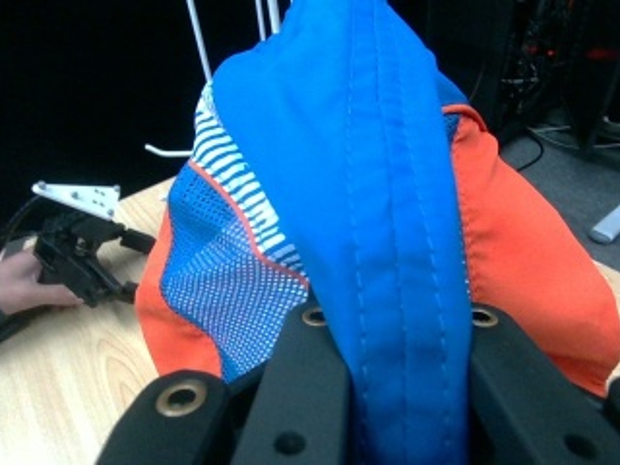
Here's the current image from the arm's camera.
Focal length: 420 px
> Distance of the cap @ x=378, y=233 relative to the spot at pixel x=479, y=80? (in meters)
1.710 meters
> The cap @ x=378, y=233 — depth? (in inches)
2.8 inches
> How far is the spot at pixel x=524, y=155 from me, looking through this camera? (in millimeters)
1764 millimeters
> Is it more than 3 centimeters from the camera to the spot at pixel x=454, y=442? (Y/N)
Y
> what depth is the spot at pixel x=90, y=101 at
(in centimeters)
132.1 centimeters
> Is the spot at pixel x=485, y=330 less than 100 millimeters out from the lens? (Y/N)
Y
